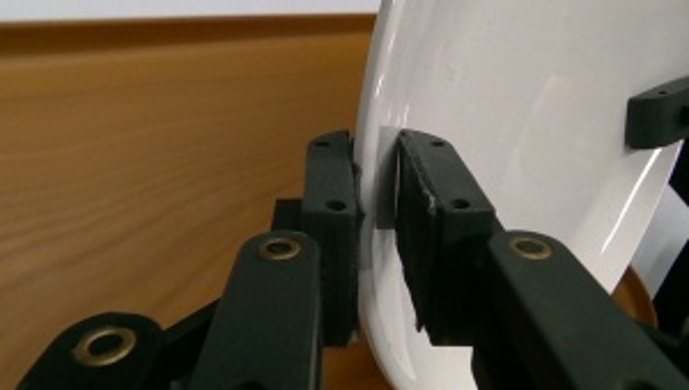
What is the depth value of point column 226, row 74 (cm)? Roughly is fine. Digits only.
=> 24
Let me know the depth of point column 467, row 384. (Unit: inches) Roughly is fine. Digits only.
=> 6
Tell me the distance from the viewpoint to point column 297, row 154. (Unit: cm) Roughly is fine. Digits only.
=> 24
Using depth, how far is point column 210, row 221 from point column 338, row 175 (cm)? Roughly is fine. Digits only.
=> 11
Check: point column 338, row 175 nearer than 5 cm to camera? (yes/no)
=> no
